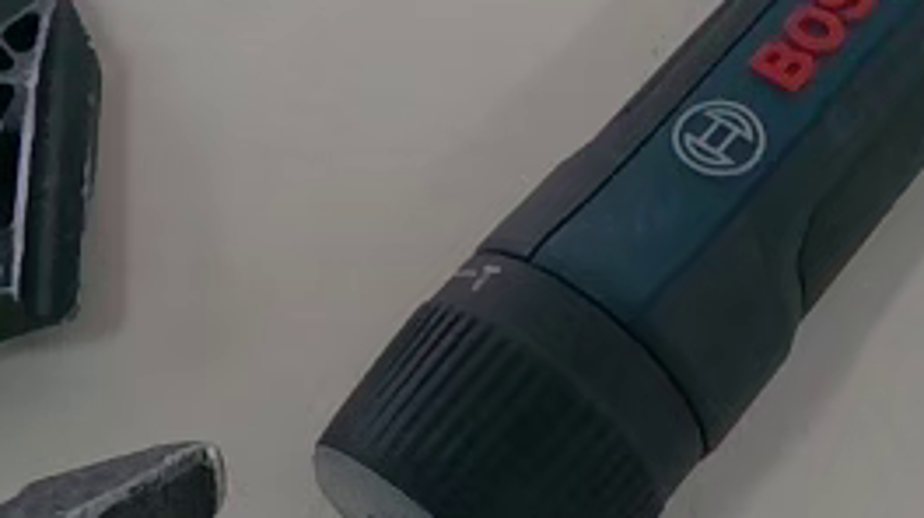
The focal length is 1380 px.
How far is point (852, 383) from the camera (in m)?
0.183
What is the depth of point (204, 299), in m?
0.186
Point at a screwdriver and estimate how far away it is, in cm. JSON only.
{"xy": [526, 428], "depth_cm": 15.3}
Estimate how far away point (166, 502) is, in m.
0.090
